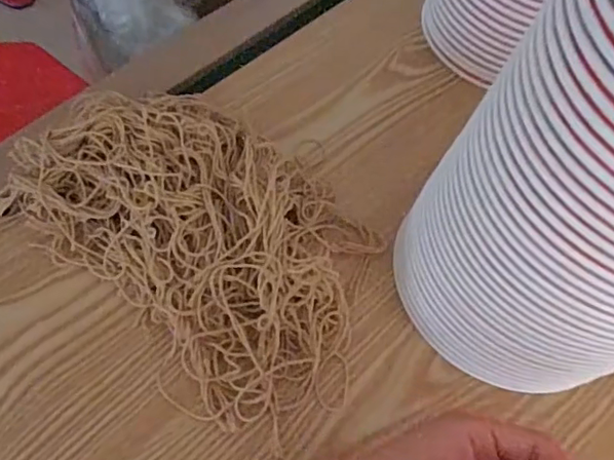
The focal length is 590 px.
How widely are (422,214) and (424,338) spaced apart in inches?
3.38

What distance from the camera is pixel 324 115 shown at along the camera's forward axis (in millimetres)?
500

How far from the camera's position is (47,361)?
0.381m

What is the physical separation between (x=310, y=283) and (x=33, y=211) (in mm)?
204

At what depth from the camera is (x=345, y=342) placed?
41.5cm

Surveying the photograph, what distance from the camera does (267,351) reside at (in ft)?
1.281

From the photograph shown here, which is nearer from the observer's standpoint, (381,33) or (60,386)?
(60,386)

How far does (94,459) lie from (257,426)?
0.104 meters

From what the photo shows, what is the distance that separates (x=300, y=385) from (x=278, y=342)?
1.24 inches

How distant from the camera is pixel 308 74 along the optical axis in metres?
0.514

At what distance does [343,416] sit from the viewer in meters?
0.397

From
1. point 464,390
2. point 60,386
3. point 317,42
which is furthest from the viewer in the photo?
point 317,42

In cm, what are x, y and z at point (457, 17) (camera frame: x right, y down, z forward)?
(13.0, -18.5, 53.0)

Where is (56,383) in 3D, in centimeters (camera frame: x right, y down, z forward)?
(-16.5, 10.2, 37.7)

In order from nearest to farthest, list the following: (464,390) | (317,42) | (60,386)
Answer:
1. (60,386)
2. (464,390)
3. (317,42)

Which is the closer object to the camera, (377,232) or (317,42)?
(377,232)

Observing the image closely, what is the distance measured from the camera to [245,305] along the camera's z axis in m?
0.403

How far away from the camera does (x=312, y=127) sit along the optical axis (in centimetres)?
49.0

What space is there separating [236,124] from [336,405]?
206mm

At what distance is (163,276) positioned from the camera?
1.282 ft

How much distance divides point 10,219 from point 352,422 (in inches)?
11.01

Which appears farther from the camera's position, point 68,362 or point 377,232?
point 377,232

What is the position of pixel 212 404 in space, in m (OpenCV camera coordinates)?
(-0.061, 0.111, 0.380)
